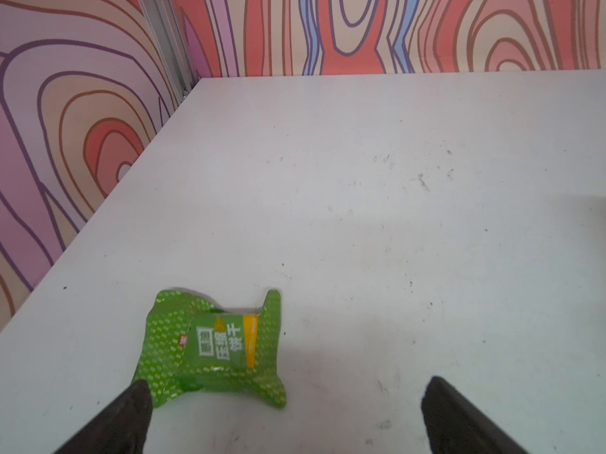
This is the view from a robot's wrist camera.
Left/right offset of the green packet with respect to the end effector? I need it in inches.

1.7 inches left.

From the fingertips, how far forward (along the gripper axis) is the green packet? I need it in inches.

About 2.3 inches.

